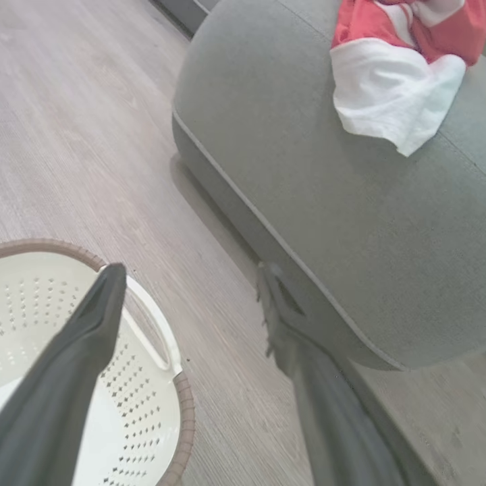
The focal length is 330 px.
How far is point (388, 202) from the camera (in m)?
0.369
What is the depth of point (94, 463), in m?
0.329
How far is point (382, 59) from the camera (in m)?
0.331
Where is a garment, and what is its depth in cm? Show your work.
Pixel: (409, 42)
Endpoints: (334, 77), (462, 77)
Apparent size = 462 − 334 = 128 px
Real size ≈ 13.0 cm
Depth = focal length × real size / apparent size = 330 × 13.0 / 128 = 33.5 cm
